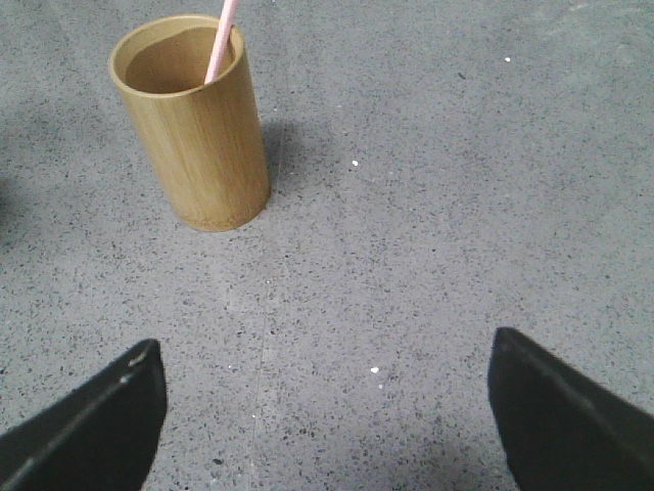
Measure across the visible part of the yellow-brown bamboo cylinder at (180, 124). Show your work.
Physical size ≈ 7.6 cm
Endpoints: (138, 133), (257, 109)
Size in pixels = √((257 − 138)² + (133 − 109)²) = 121 px
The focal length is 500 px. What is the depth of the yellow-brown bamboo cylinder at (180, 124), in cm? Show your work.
Depth = focal length × physical size ÷ size in pixels = 500 × 7.6 ÷ 121 = 31.4 cm
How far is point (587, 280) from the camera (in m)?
0.350
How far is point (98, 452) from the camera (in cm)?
8.5
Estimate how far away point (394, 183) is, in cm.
40.9
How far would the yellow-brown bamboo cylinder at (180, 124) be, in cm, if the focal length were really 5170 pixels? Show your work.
Depth = focal length × physical size ÷ size in pixels = 5170 × 7.6 ÷ 121 = 324.7 cm
